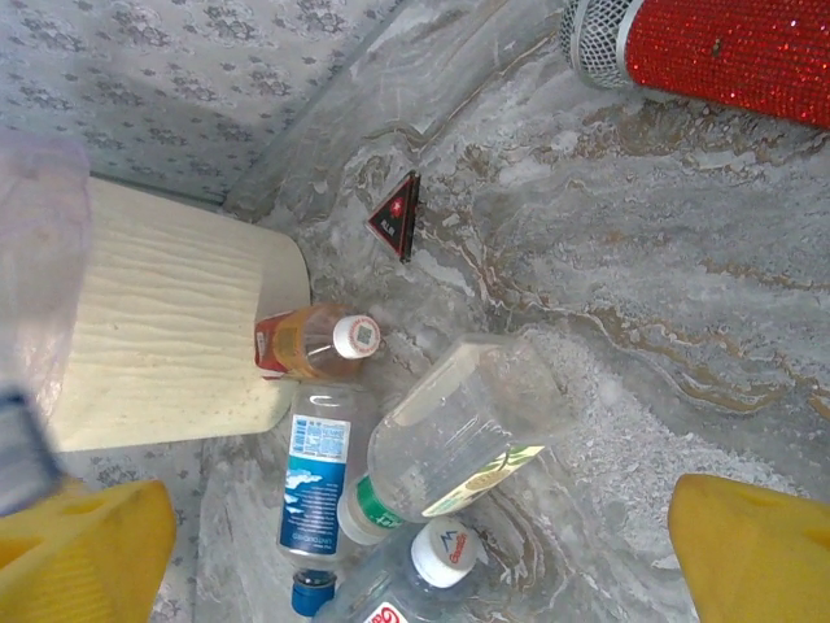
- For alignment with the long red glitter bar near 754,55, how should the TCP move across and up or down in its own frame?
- Right: 11.4cm, up: 7.8cm
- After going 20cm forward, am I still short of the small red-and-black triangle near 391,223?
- Yes
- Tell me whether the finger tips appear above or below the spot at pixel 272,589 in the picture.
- Above
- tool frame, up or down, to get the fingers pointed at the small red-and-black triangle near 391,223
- Down
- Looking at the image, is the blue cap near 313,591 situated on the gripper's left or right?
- Left
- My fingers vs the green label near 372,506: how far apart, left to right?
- Left: 2.6cm
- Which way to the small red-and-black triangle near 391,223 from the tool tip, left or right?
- Left
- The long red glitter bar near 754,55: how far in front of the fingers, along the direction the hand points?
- ~12.1cm
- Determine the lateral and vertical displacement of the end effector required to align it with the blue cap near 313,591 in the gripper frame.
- Left: 7.3cm, down: 25.3cm
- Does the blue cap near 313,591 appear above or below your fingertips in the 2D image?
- Below
